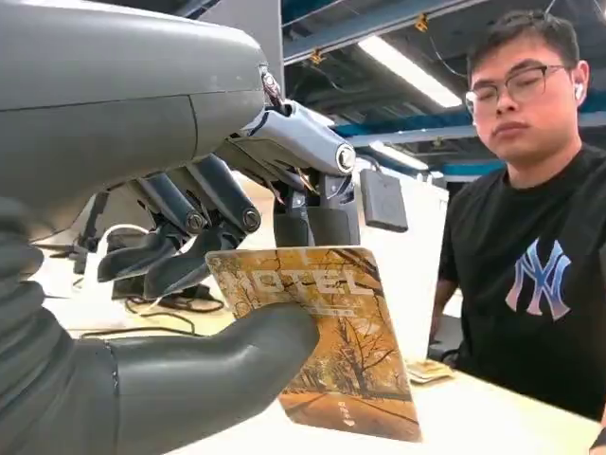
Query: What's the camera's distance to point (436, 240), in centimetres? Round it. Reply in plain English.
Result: Point (436, 240) is at a depth of 58 cm.
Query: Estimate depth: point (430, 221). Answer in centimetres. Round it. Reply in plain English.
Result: In this image, the depth of point (430, 221) is roughly 58 cm.
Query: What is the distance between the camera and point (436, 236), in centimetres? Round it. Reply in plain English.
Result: From the viewpoint of this photo, point (436, 236) is 58 cm away.
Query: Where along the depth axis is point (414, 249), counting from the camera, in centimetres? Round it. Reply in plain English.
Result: The depth at point (414, 249) is 56 cm.
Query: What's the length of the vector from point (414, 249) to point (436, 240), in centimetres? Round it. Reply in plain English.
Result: As the crow flies, point (414, 249) to point (436, 240) is 5 cm.
